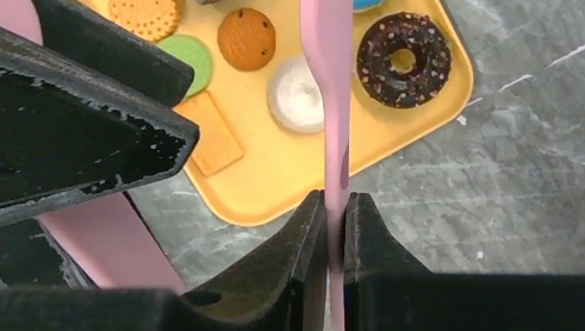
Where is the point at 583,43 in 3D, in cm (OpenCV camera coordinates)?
(21.9, -9.2, 36.0)

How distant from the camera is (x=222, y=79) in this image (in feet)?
1.274

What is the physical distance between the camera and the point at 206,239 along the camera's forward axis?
1.386 ft

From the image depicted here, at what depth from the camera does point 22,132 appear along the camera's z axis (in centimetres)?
10.6

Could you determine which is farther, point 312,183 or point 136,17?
point 312,183

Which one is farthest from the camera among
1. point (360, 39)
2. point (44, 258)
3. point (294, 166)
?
point (44, 258)

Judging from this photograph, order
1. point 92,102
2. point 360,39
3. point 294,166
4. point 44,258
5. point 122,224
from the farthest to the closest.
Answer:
point 44,258, point 294,166, point 360,39, point 122,224, point 92,102

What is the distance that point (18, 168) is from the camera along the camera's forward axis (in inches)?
4.31

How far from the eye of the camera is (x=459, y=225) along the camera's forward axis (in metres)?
0.403

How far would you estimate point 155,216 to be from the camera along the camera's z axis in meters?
0.420

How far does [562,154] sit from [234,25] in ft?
0.883

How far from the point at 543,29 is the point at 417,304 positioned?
0.386 meters

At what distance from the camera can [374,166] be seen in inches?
15.62

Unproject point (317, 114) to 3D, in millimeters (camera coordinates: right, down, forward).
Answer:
(18, -36, 361)

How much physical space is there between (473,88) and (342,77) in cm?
28.4

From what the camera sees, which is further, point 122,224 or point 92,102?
point 122,224

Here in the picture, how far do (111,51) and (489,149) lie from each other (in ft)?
1.031

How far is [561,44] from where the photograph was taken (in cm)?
36.1

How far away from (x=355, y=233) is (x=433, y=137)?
299 millimetres

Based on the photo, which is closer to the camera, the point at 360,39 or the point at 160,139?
the point at 160,139

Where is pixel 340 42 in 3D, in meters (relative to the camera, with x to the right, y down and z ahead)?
(0.011, -0.028, 0.118)

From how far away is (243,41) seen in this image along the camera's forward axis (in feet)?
1.225
